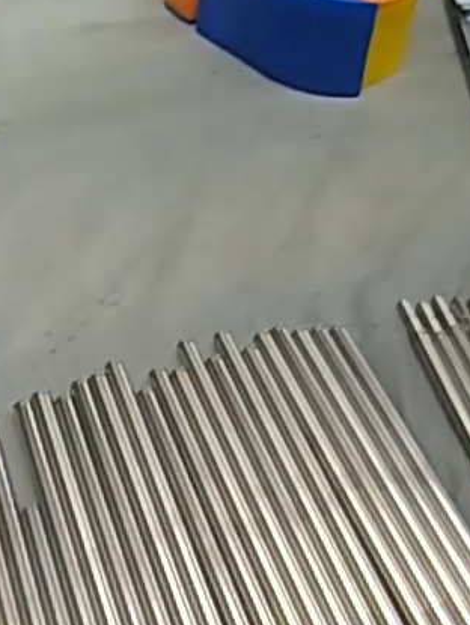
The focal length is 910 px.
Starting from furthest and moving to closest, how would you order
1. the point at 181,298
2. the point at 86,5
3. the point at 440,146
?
the point at 86,5 → the point at 440,146 → the point at 181,298

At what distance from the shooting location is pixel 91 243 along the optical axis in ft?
1.393

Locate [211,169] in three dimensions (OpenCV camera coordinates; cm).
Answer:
(-1.1, -7.1, 45.6)

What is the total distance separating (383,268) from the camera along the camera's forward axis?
1.364ft

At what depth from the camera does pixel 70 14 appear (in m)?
0.536

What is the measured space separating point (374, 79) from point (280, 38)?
0.059m

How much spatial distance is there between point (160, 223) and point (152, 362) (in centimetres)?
8.0

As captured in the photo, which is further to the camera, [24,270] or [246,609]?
[24,270]

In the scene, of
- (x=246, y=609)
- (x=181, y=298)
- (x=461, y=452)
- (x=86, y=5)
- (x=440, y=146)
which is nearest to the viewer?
(x=246, y=609)

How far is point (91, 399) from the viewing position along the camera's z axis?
37.1 cm

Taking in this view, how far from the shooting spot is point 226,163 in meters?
0.458

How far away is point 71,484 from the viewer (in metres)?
0.348

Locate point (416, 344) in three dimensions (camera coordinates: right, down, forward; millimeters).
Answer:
(79, 14, 392)

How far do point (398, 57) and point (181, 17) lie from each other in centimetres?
12.7

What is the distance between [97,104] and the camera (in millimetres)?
488

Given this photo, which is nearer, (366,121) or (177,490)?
(177,490)

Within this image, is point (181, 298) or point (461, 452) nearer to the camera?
point (461, 452)

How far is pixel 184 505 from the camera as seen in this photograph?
0.342 metres

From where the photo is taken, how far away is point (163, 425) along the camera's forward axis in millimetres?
364

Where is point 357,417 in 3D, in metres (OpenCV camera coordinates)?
(0.050, 0.043, 0.365)

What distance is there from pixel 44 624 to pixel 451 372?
0.625ft

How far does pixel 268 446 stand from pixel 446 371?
86mm
